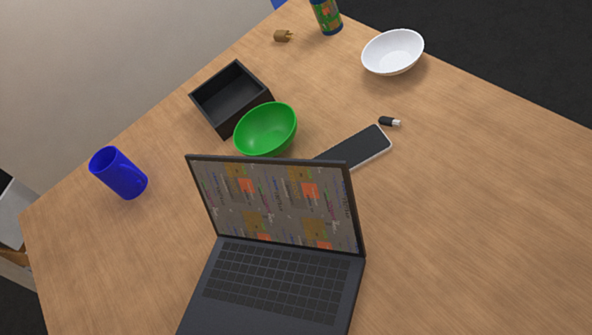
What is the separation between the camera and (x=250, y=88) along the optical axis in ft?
3.868

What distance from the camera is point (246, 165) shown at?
0.773 m

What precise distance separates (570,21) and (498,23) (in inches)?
11.76

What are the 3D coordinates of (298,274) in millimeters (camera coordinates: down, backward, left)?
(185, -805, -4)

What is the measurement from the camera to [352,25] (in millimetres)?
1179

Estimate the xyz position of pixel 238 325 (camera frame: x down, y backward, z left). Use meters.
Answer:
(0.269, -0.792, 0.098)

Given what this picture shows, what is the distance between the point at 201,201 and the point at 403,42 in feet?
1.876

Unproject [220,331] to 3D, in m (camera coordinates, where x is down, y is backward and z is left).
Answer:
(0.282, -0.798, 0.129)

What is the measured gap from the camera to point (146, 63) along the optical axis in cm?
149.7

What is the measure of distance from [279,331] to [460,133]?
481mm

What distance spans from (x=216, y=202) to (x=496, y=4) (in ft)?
6.685

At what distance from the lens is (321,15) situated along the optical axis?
45.00 inches

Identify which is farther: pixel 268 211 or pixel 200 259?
pixel 200 259

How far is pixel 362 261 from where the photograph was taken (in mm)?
776

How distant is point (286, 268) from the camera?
823mm

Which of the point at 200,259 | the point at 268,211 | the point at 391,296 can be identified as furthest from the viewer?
the point at 200,259

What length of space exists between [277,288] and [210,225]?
0.763 feet

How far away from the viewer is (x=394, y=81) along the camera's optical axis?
3.315 ft

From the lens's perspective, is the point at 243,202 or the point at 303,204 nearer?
the point at 303,204

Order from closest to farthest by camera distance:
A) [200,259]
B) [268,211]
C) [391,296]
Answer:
[391,296], [268,211], [200,259]

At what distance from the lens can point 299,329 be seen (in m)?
0.747

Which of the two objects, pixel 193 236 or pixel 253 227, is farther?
pixel 193 236

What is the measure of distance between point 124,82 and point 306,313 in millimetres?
1053
